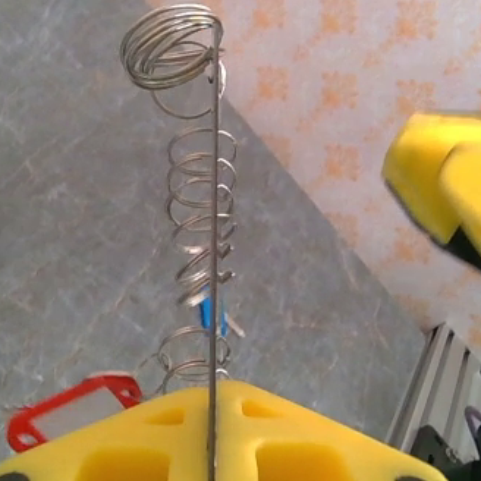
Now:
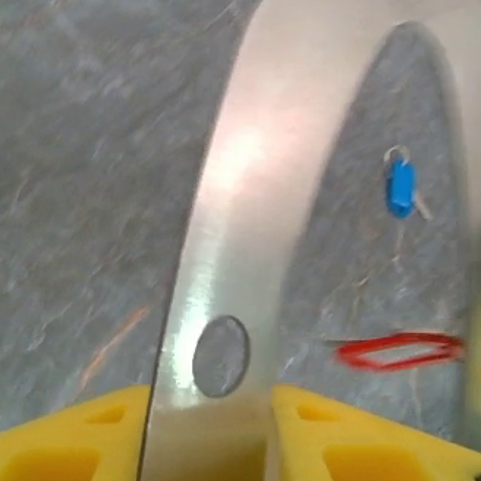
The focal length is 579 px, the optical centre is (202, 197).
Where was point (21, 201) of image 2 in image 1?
out of view
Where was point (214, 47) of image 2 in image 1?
[13, 204]
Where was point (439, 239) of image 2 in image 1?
[255, 353]
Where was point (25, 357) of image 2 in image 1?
out of view
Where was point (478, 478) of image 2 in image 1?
on the gripper
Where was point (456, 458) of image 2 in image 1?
on the gripper
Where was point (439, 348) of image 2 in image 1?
hidden
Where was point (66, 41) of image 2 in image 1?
out of view
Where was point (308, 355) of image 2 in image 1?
out of view
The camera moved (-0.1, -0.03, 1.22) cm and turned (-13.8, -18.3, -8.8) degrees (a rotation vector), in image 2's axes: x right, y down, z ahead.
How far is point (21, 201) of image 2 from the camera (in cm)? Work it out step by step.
Match in image 1: out of view, so can't triangulate
Depth ≈ 30.1 cm
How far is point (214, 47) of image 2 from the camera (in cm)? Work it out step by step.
Match in image 1: (13, 204)
Lens distortion: small
Corrected for the turn = (13, 204) rotated by (13.8, 18.3, 8.8) degrees = (214, 50)
Parallax in y = 50 - 47 = 3 px, too small to triangulate
Depth ≈ 40.5 cm
